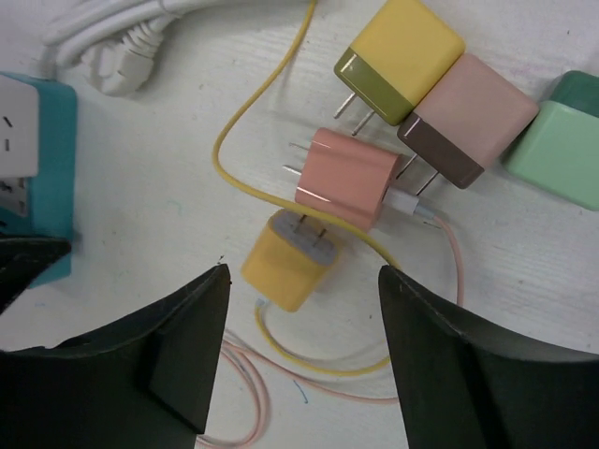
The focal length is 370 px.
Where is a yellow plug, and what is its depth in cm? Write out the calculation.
Pixel: (294, 253)
Opposite edges: (261, 235), (320, 281)
Apparent span = √((320 − 261)² + (281 − 235)²) = 75 px
Real span ≈ 4.0 cm
Depth = focal length × real span ÷ apparent span = 370 × 4.0 ÷ 75 = 19.7 cm
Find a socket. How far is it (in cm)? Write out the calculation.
Pixel: (20, 97)
Opposite edges: (20, 81), (20, 176)
Apparent span = 176 − 81 = 95 px
Real span ≈ 5.8 cm
Depth = focal length × real span ÷ apparent span = 370 × 5.8 ÷ 95 = 22.6 cm
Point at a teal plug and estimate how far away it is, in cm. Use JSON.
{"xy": [554, 158], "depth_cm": 14.7}
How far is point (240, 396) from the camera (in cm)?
27.2
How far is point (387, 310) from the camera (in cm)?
13.3
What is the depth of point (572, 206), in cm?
17.0
